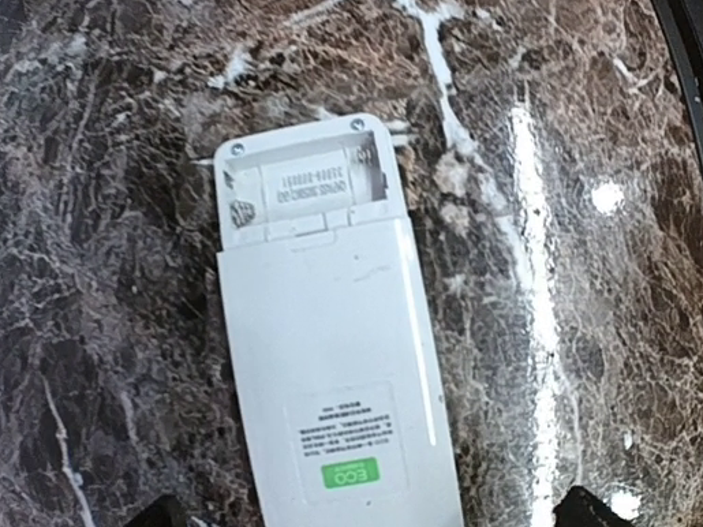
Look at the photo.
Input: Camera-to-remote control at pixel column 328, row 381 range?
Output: 119mm.
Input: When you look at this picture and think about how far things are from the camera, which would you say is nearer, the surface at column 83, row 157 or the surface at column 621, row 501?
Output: The surface at column 621, row 501.
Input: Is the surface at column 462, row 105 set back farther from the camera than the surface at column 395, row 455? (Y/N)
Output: Y.
